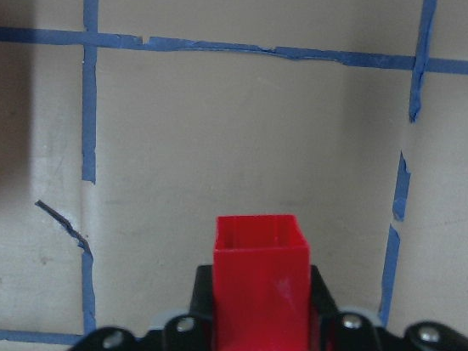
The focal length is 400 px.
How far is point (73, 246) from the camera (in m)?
0.31
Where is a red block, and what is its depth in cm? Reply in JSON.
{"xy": [261, 266], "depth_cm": 12.5}
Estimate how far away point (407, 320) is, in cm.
32.4
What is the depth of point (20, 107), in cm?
28.7
